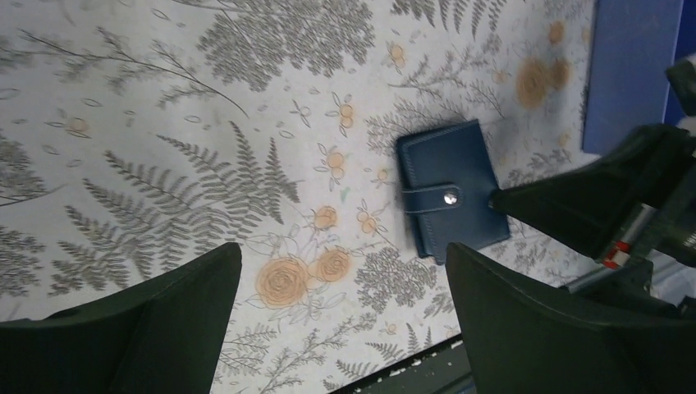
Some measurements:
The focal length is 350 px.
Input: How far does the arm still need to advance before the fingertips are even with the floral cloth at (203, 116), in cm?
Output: That'd be 9.8 cm.
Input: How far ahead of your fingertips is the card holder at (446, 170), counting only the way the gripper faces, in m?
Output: Approx. 0.119 m.
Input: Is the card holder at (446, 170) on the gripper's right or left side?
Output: Right!
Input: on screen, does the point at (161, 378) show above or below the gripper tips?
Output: The point at (161, 378) appears below the gripper tips in the image.
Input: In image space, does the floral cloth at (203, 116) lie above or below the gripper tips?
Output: The floral cloth at (203, 116) appears above the gripper tips in the image.
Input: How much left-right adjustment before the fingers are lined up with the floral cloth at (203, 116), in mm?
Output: Should be 89 mm to the left.
